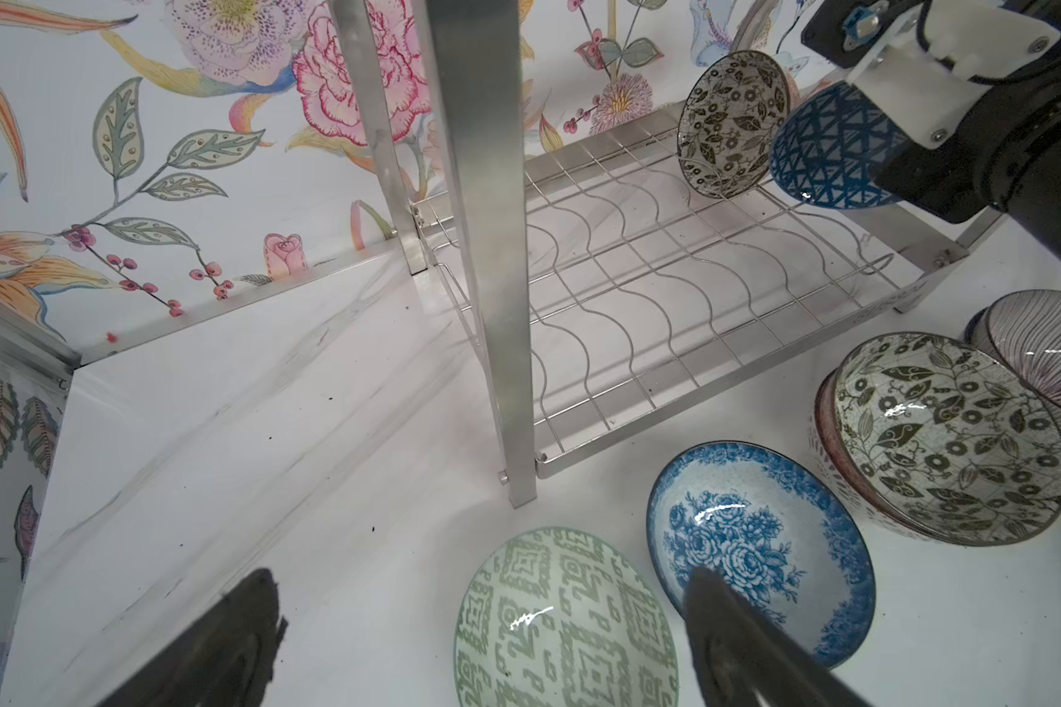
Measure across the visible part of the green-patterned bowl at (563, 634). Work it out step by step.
True size ~ 12.0 cm
Edge pixels: (455, 631), (670, 631)
Apparent size = 670 - 455 = 215 px
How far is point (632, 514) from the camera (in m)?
0.308
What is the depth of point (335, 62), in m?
0.387
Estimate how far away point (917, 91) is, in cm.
21.4
